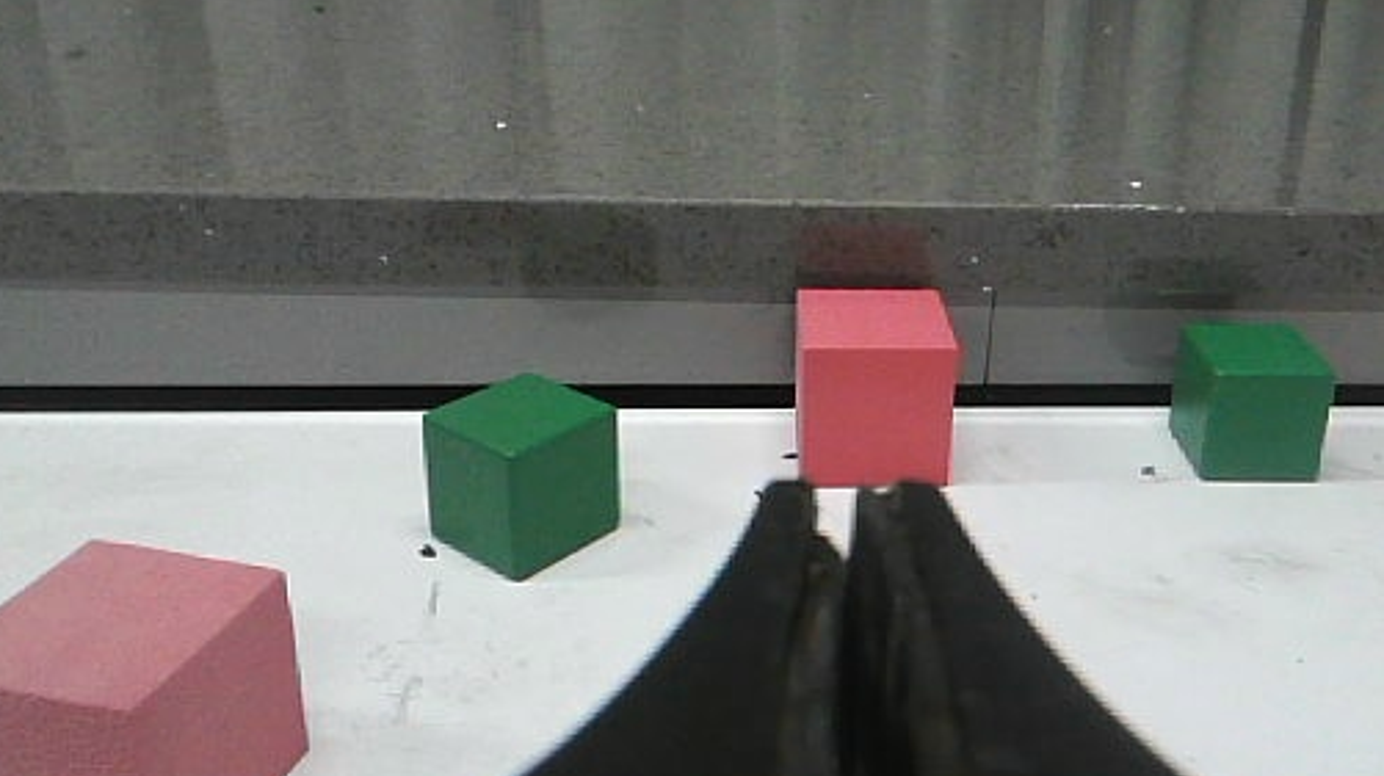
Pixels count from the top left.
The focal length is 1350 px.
In the picture, is moving to the green cube at x=1252, y=399 from the centre a move away from or towards the right edge?
=> towards
If this photo were rotated 180 degrees, which side of the large pink block at x=120, y=708 would the pink cube at x=871, y=382 be on: right or left?
=> left
Sliding the camera sideways to centre the large pink block at x=120, y=708, which way should it move, left or right?
=> left
If the large pink block at x=120, y=708 and the pink cube at x=871, y=382 were slid sideways until both sat on one line of sight from the camera, which would block the view of the other, the large pink block at x=120, y=708 or the pink cube at x=871, y=382?
=> the large pink block
To place a cup beside the pink cube at x=871, y=382 on the side away from the green cube at x=1252, y=399, should it go left or right of the pink cube at x=871, y=382 in the image?
=> left
If the arm drove the camera straight at either of the large pink block at x=120, y=708 or the pink cube at x=871, y=382 at the same speed, which would leave more time to stop before impact?
=> the pink cube
